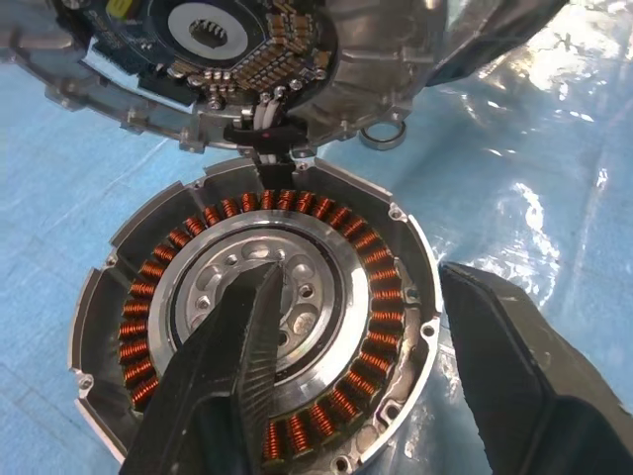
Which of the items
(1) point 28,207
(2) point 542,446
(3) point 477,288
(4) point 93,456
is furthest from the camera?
(1) point 28,207

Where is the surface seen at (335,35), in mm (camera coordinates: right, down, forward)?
(4, -42, 78)

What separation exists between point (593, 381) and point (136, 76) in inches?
4.30

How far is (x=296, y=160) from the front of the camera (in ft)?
0.40

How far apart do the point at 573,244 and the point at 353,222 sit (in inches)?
3.28

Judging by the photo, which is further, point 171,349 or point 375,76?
point 171,349

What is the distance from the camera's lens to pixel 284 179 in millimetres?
128

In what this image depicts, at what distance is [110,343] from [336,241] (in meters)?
0.07

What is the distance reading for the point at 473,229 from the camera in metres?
0.14

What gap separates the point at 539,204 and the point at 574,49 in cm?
10.4

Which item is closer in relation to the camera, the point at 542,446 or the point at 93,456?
the point at 542,446

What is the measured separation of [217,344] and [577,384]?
0.06 metres

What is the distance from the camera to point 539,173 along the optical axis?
155 millimetres

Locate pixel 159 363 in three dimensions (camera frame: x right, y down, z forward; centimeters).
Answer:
(-4.2, 3.3, 10.2)

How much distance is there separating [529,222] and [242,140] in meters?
0.11

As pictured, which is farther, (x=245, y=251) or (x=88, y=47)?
(x=245, y=251)

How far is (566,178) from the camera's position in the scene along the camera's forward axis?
0.501 feet

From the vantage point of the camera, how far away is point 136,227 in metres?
0.12

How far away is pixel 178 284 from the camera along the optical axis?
11.1cm

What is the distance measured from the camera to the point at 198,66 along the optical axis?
87mm

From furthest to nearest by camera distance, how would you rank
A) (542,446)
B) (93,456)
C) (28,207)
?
(28,207), (93,456), (542,446)

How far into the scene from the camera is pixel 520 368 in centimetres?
6.5

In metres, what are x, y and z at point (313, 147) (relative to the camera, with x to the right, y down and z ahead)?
(-0.001, -0.027, 0.111)
